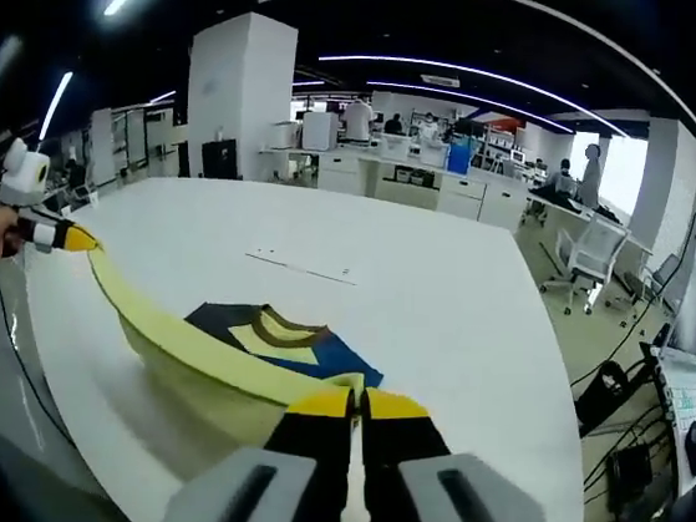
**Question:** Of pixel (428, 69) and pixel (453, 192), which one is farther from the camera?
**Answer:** pixel (428, 69)

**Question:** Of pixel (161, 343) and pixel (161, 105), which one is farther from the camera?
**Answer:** pixel (161, 105)

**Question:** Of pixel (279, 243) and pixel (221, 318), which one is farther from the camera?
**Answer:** pixel (279, 243)

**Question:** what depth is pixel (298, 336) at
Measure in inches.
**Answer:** 15.5

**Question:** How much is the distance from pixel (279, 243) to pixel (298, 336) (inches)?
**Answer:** 13.3

